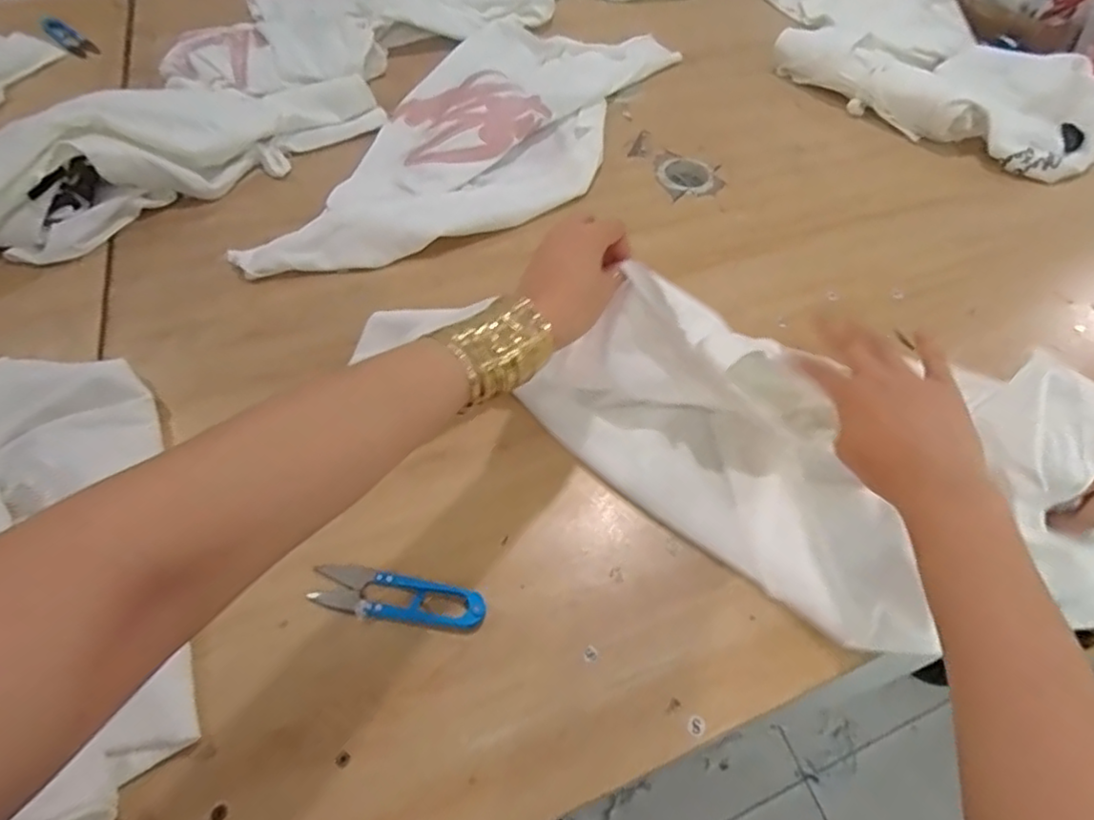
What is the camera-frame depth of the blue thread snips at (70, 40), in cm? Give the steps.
Opposite edges: (43, 18), (96, 54)
Physical size parallel to the image plane ~ 8.8 cm
Size in the image = sqrt((96 - 43)**2 + (54 - 18)**2) = 64 px
Focal length ~ 630 px
Distance = focal length * physical size / size in the image = 630 * 8.8 / 64 = 86.6 cm
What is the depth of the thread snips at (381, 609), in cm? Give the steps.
Opposite edges: (315, 572), (486, 607)
Physical size parallel to the image plane ~ 11.6 cm
Size in the image = sqrt((486 - 315)**2 + (607 - 572)**2) = 175 px
Distance = focal length * physical size / size in the image = 630 * 11.6 / 175 = 41.8 cm
